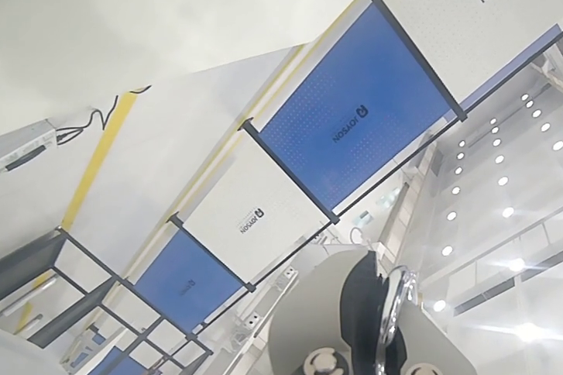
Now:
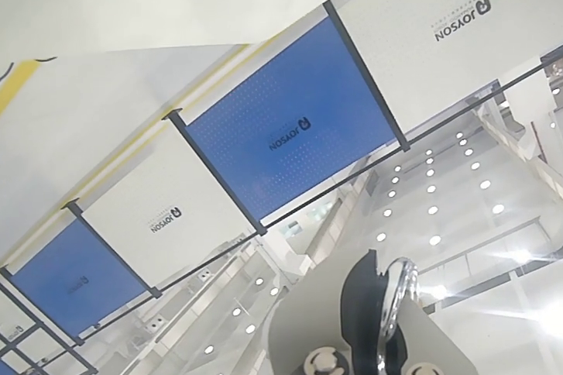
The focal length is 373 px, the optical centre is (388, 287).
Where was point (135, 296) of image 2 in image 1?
[233, 292]
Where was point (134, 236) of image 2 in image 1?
[227, 239]
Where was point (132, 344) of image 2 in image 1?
[234, 340]
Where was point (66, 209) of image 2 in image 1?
[169, 222]
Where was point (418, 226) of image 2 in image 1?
[489, 200]
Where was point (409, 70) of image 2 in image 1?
[458, 38]
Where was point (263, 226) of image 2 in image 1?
[335, 216]
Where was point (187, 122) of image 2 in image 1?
[259, 129]
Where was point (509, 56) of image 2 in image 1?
[562, 2]
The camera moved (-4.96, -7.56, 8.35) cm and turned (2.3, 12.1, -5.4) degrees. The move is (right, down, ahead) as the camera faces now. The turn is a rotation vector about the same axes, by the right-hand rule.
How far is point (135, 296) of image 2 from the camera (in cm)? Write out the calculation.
In image 1: (233, 292)
Lens distortion: too large to triangulate
Depth by eye: about 395.7 cm
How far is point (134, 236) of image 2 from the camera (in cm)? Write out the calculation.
In image 1: (227, 239)
Lens distortion: too large to triangulate
Depth by eye: about 355.6 cm
